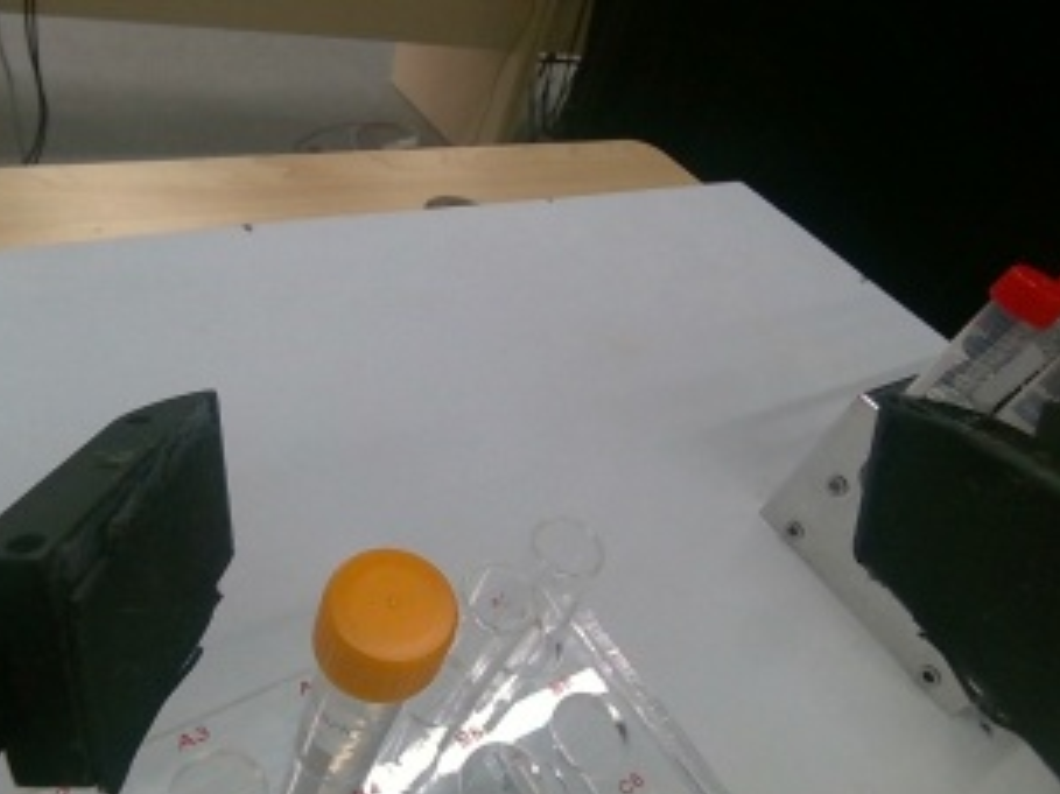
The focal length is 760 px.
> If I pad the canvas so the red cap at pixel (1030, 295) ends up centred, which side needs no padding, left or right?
left
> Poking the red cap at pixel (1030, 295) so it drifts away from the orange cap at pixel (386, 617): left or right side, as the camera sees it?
left
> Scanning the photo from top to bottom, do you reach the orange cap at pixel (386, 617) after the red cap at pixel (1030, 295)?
yes
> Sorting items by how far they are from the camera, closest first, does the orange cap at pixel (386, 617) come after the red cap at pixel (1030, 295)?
no
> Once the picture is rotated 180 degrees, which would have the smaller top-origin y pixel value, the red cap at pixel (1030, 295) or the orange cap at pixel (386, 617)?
the orange cap
